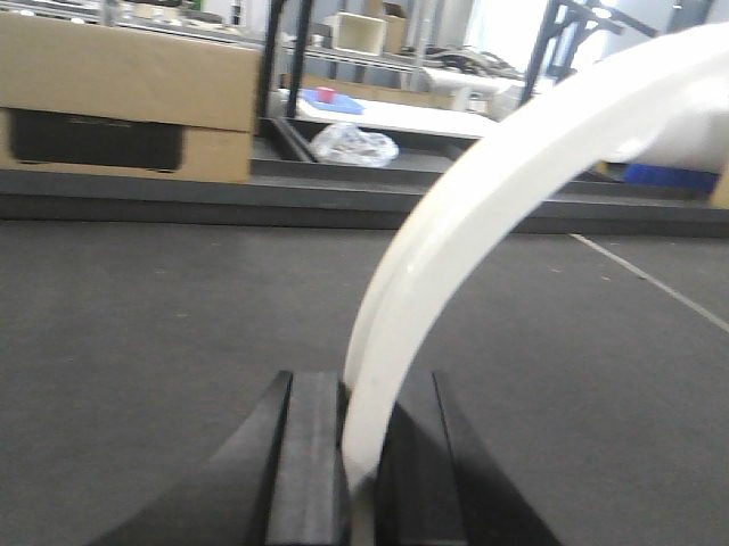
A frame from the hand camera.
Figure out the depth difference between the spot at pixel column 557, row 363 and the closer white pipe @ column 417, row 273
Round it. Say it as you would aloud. sixty-six centimetres
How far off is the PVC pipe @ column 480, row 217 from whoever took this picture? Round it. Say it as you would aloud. nine centimetres
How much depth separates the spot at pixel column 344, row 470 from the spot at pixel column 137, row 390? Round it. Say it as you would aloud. forty-eight centimetres
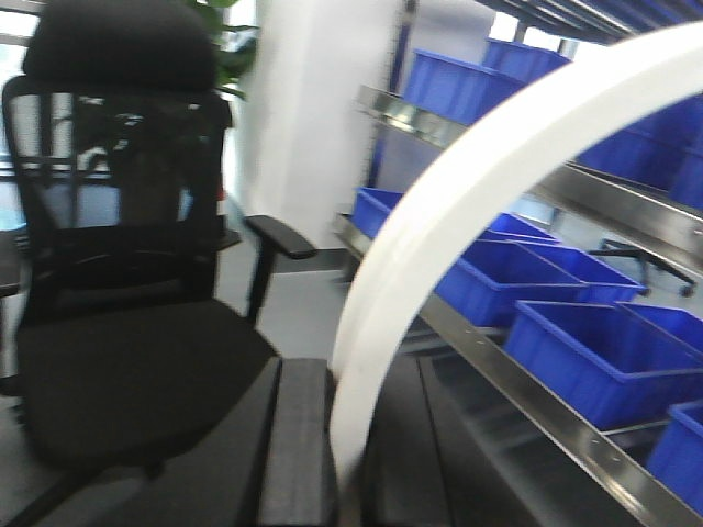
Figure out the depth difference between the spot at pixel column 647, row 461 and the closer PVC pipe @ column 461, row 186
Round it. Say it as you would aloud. one hundred twelve centimetres
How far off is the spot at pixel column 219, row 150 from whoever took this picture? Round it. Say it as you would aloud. one hundred thirty-four centimetres
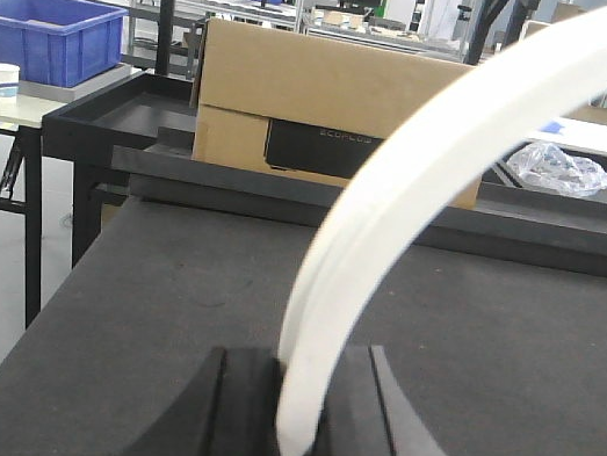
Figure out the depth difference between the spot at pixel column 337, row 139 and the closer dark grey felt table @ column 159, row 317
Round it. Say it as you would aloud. twenty-five centimetres
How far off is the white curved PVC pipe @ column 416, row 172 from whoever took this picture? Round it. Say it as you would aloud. eight centimetres
